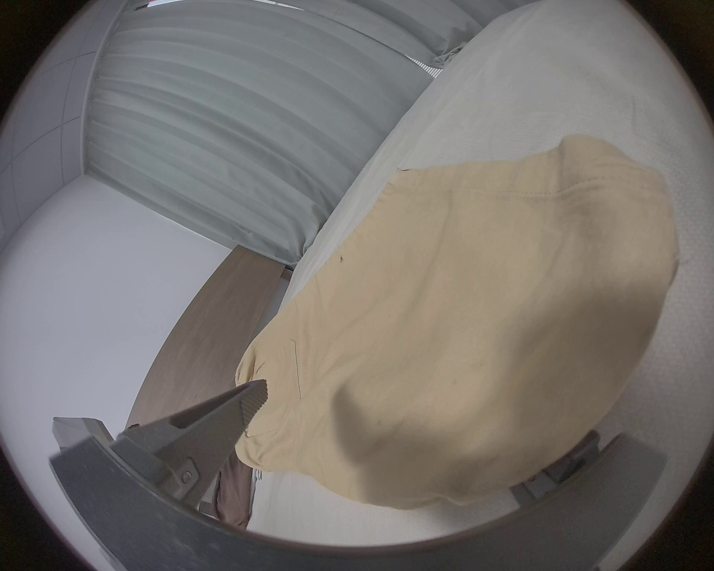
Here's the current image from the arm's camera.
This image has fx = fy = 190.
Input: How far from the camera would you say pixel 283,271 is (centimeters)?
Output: Approx. 132.8 cm
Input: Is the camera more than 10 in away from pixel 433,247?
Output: No
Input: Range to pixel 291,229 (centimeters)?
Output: Approx. 118.2 cm
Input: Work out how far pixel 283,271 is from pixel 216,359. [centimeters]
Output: Approx. 73.5 cm
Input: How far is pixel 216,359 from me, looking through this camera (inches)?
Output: Approx. 30.2 in
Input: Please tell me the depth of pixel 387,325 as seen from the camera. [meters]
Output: Approx. 0.123 m
